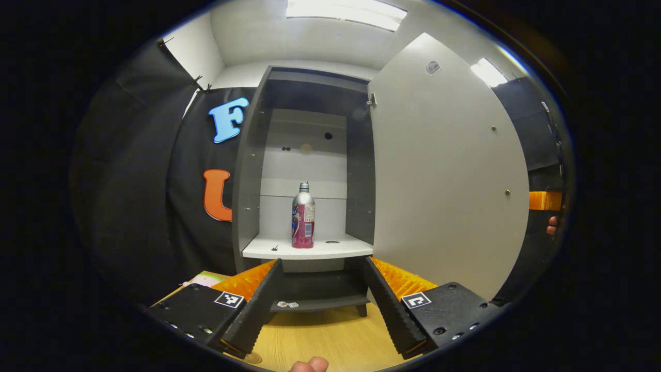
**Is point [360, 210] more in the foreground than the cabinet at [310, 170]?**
Yes

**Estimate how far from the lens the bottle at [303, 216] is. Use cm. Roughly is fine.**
41 centimetres

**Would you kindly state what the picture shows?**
The picture shows a gripper positioned in front of an open cabinet that holds a single bottle on a white shelf.

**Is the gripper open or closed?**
The gripper is open.

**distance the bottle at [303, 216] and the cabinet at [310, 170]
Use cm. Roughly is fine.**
25 centimetres

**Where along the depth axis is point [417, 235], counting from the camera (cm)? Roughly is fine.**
26 centimetres

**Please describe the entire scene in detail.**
A dark-framed cabinet stands with its pale door wide open, and a bottle with a pink lower portion rests on a white shelf inside it. A blue letter F and an orange letter U are displayed against black fabric to the left of the cabinet. Two black and orange gripper fingers extend into the foreground above a light wooden surface.

